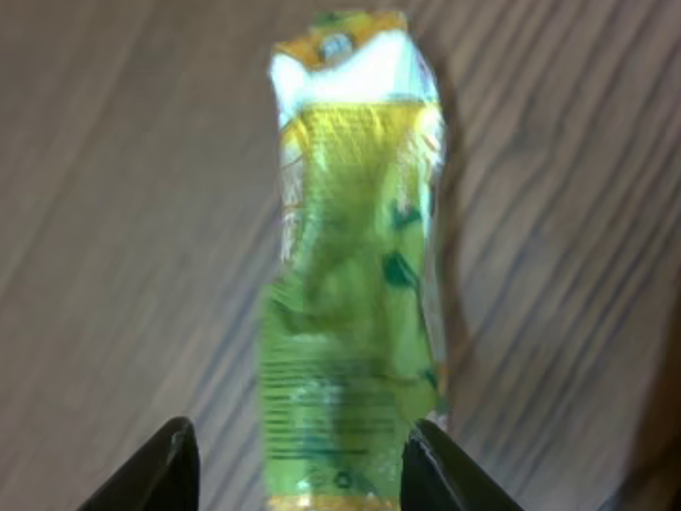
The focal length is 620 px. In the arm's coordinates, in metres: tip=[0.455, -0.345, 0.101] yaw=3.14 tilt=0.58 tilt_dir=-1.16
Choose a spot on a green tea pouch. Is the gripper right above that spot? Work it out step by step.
Green tea pouch: at (350, 309)
Where the gripper would land: (359, 391)
Gap right in the image ≈ -0.003 m
Gap up in the image ≈ 0.020 m
Image right, in the arm's axes = (cos(yaw), sin(yaw)) = (cos(3.14), sin(3.14)) = (-1.000, 0.002)
Image up, in the arm's axes = (-sin(yaw), cos(yaw)) = (-0.002, -1.000)
Move = gap right × image right + gap up × image up = -0.003 × (-1.000, 0.002) + 0.020 × (-0.002, -1.000) = (0.003, -0.020) m
New position = tip + move = (0.455, -0.345) + (0.003, -0.020) = (0.458, -0.365) m
Distance to move = √(0.003² + (-0.020)²) = 0.02022 m
Lined up (within 0.02 m)? 0.02022 ≥ 0.02, so no
